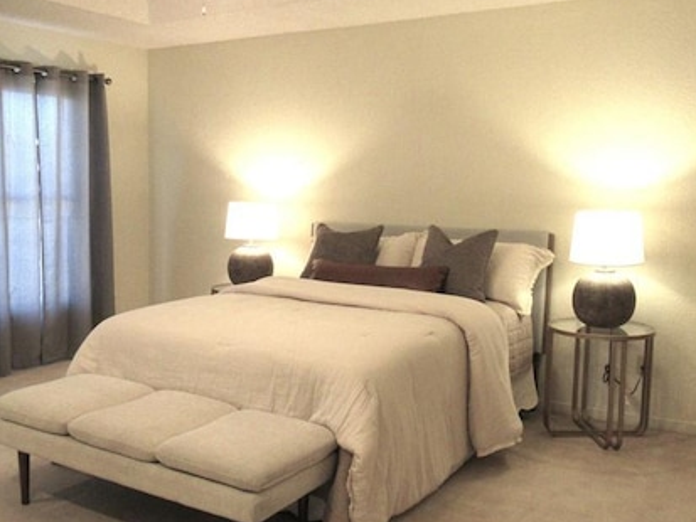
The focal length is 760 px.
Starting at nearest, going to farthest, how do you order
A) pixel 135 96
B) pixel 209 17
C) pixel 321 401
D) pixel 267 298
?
pixel 321 401, pixel 267 298, pixel 209 17, pixel 135 96

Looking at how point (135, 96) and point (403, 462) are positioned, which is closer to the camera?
point (403, 462)

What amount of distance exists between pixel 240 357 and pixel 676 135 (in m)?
2.55

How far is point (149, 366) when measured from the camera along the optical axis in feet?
10.5

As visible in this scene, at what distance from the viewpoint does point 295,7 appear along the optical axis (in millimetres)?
4425

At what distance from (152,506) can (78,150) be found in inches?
122

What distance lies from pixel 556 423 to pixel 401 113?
208 centimetres

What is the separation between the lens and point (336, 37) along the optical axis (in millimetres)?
5023

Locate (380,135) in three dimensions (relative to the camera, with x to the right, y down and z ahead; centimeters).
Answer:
(20, -81, 492)

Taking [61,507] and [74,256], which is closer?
[61,507]

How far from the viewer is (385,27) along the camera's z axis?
482cm

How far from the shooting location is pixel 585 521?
2929 mm

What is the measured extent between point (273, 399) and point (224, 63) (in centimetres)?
340

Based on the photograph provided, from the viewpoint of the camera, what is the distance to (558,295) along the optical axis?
4.36 m

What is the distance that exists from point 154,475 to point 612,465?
2.13 meters

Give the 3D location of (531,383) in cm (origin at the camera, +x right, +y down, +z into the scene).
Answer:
(99, 66, 415)

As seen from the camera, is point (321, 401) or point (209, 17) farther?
point (209, 17)

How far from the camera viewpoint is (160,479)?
2535 millimetres

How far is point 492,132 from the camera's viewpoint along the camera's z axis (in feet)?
14.8

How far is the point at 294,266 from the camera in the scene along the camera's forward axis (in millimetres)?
5350

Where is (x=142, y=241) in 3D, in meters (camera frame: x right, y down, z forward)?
(-1.67, -0.16, 6.07)

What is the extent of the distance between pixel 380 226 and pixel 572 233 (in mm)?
1193

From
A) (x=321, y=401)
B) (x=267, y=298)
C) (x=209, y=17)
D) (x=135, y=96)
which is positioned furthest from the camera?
(x=135, y=96)
